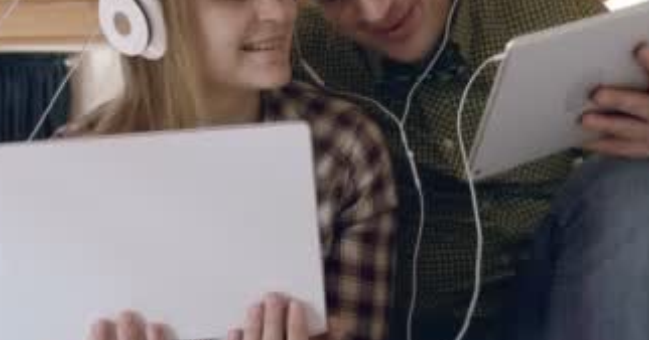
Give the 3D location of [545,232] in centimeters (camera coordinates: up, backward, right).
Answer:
(-6, -96, 20)

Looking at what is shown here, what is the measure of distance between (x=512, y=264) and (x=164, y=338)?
0.46 m

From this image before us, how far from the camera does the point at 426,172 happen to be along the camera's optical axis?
1.09m

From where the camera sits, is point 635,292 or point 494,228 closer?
point 635,292

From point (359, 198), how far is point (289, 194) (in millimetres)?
277

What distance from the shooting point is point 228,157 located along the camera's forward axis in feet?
2.29

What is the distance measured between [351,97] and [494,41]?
0.16m

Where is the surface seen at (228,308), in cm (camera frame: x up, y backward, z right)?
(-10, -75, -7)

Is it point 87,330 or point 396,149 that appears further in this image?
point 396,149

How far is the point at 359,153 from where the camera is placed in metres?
0.99

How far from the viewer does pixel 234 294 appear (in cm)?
74

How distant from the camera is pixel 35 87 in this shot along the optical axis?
332cm

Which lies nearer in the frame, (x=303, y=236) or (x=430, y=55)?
(x=303, y=236)

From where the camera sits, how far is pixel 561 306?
0.88 meters

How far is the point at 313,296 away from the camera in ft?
2.45

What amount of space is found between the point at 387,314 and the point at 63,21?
181 centimetres

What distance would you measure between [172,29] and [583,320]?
0.45 metres

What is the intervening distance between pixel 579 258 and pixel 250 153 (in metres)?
0.32

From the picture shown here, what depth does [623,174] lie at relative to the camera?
837 mm

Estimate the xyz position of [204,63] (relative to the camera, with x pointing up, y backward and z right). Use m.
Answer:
(0.10, -0.98, -0.11)

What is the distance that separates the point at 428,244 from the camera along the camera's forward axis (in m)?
1.08
